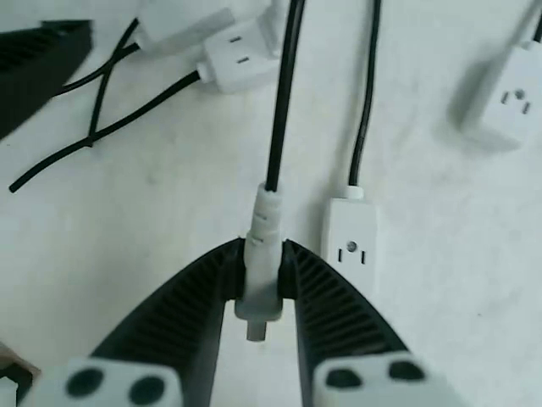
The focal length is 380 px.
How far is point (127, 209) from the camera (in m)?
0.23
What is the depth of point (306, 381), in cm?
8.2
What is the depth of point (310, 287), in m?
0.11
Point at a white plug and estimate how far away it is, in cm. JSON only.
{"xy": [349, 235], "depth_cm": 21.0}
